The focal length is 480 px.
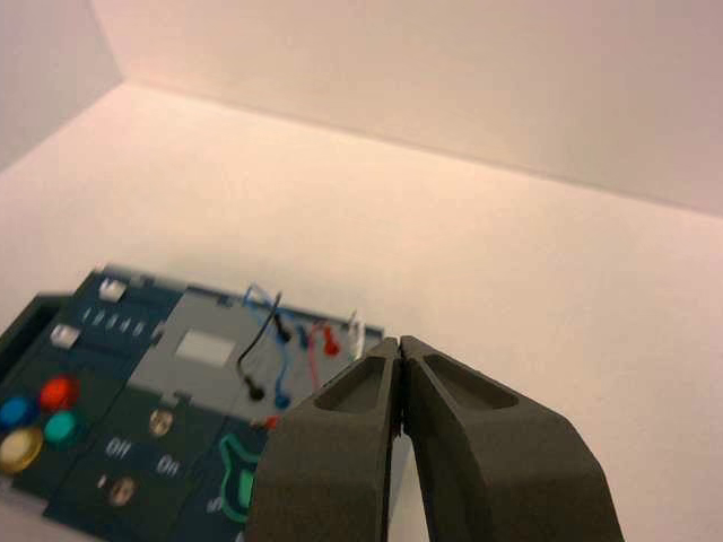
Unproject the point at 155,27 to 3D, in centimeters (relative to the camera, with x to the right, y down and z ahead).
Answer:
(-32.7, -38.7, 76.3)

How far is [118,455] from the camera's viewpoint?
14.81 inches

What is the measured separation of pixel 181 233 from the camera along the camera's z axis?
64.1 cm

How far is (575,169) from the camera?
63.4 cm

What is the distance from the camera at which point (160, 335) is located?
17.33 inches

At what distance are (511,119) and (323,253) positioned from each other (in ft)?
0.99

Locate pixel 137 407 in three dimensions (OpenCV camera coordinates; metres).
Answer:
(-0.185, 0.113, 0.400)

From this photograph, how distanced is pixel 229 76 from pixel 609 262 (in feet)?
2.06

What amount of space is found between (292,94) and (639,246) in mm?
536

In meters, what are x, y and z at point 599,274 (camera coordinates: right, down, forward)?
(0.277, 0.005, 0.551)

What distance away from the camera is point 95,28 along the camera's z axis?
2.651 ft

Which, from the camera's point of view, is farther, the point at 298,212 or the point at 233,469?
the point at 298,212

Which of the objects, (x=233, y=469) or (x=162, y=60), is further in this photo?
(x=162, y=60)

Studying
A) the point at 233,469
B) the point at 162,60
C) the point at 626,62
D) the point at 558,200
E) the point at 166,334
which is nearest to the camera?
the point at 233,469

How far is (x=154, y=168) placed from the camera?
728mm

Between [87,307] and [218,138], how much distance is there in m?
0.39

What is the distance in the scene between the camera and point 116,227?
25.82 inches

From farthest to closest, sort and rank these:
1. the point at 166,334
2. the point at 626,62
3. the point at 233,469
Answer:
1. the point at 626,62
2. the point at 166,334
3. the point at 233,469

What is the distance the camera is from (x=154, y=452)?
1.233 feet

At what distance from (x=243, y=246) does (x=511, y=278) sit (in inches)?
13.11

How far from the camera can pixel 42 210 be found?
0.69m

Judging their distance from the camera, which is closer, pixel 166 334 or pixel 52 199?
pixel 166 334

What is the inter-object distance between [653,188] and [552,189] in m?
0.12
